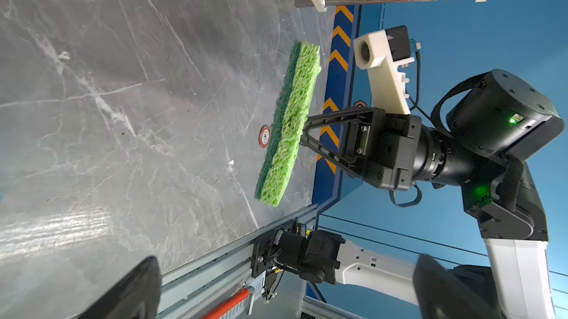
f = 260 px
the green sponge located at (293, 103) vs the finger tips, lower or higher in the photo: higher
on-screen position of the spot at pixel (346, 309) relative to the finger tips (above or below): below
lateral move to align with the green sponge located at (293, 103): right: 0.6 centimeters
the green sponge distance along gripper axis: 11.8 centimeters
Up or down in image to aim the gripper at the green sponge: up
